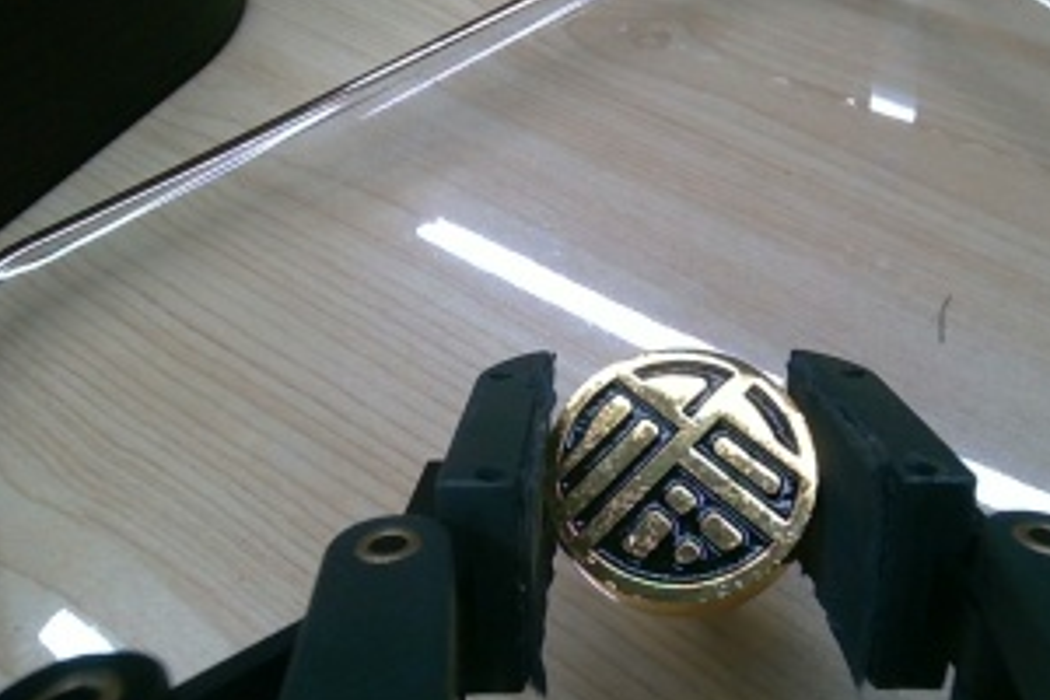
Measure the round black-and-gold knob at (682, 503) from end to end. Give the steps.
Real size ≈ 3.0 cm
Opposite edges: (682, 351), (682, 610)
Size in the image = 610 - 351 = 259 px
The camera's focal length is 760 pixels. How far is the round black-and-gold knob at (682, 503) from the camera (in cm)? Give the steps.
Depth = focal length · real size / size in the image = 760 · 3.0 / 259 = 8.8 cm
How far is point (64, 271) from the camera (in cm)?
17.4
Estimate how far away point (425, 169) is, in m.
0.178
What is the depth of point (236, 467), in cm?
14.5
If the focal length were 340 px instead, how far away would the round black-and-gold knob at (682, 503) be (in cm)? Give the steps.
Depth = focal length · real size / size in the image = 340 · 3.0 / 259 = 3.9 cm
